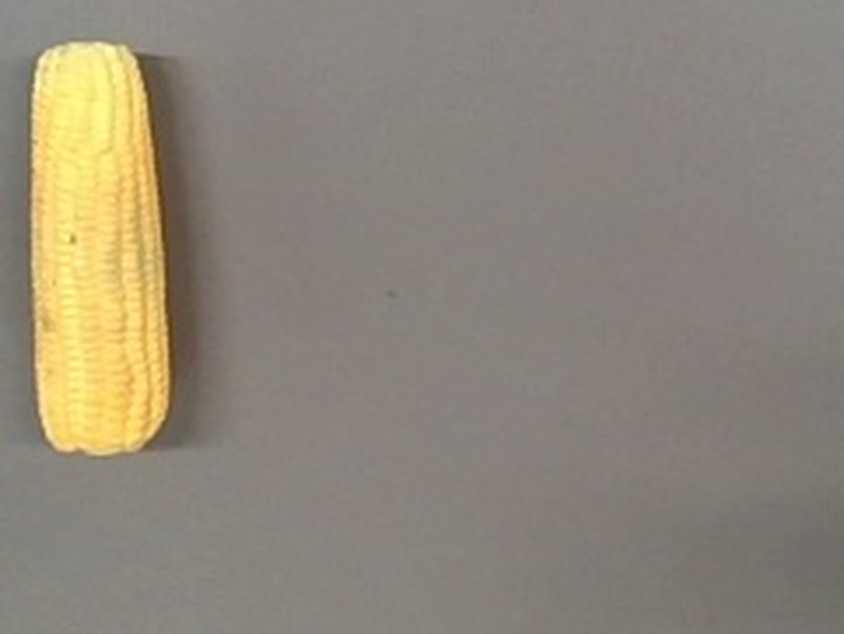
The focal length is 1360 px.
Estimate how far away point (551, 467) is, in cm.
55.0
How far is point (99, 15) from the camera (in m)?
0.528
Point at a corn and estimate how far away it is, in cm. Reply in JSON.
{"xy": [92, 229], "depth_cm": 49.3}
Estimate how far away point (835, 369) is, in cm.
54.5
